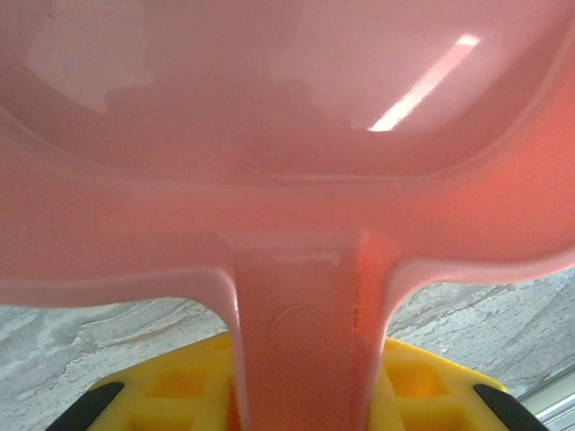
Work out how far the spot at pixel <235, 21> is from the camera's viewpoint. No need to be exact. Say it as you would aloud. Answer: seven centimetres
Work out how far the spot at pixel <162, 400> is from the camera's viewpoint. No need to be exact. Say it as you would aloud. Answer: six centimetres
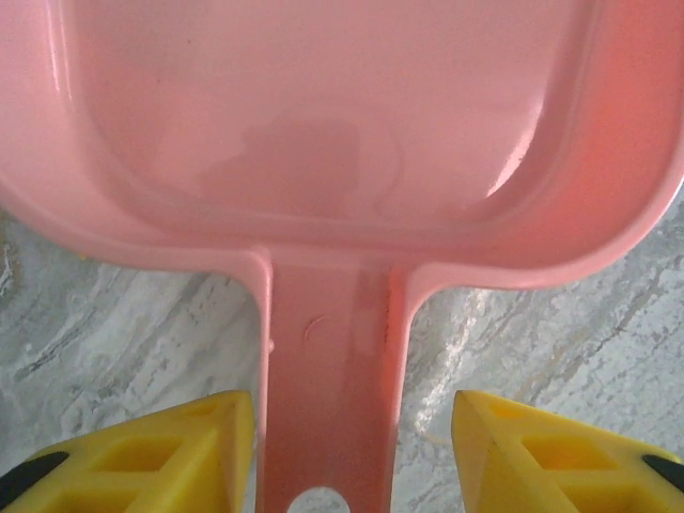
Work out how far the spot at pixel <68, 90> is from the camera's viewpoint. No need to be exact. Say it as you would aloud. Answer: nine centimetres
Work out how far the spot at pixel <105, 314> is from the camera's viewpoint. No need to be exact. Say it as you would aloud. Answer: ten centimetres
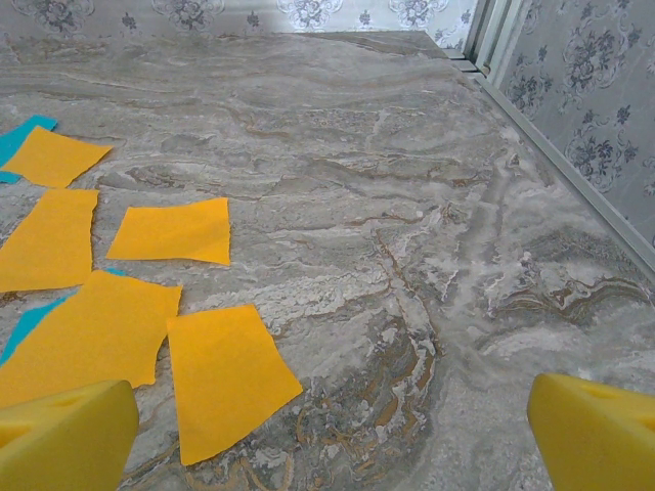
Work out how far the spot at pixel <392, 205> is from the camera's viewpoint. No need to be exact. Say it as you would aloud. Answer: twenty-four centimetres
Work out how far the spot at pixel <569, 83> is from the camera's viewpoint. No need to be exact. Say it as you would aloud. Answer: thirty-five centimetres
